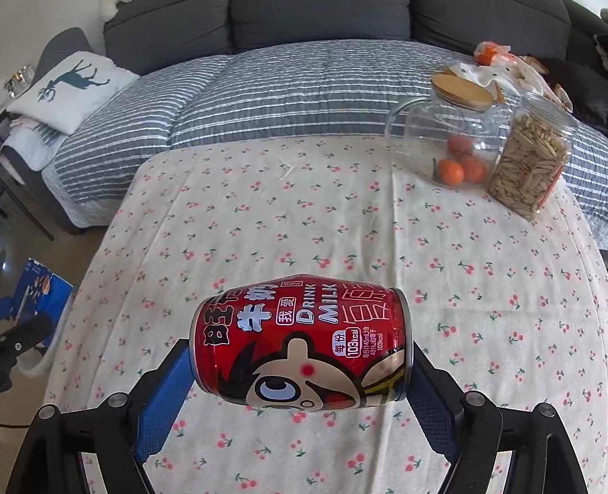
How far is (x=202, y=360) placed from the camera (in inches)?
3.56

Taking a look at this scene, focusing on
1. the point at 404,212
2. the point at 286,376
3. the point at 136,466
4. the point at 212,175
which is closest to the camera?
the point at 136,466

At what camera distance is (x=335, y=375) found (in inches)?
3.38

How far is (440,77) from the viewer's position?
0.276 m

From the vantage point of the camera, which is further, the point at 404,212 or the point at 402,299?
the point at 404,212

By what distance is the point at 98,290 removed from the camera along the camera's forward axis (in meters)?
0.304

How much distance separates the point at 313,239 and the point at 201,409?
20.7 centimetres

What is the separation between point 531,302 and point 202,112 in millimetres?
592

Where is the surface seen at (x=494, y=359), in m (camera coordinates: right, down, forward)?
(0.175, 0.098, 0.197)

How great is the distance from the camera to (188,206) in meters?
0.363

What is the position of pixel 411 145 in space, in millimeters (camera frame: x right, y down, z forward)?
(140, -135, 332)

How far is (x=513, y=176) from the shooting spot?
0.279m

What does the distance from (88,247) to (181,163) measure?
72.5cm

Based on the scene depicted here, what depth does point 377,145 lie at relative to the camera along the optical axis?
0.387 meters

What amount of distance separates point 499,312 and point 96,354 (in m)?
0.438

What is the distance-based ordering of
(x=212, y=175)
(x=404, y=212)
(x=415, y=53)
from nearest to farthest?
1. (x=404, y=212)
2. (x=212, y=175)
3. (x=415, y=53)

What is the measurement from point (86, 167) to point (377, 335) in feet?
2.537

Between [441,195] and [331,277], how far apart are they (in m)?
0.180

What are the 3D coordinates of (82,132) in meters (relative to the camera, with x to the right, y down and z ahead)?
(-0.597, -0.327, 0.543)

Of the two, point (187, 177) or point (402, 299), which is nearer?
point (402, 299)

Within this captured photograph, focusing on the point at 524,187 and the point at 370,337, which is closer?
the point at 370,337

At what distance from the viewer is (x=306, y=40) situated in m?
0.687

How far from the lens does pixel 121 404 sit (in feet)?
0.192
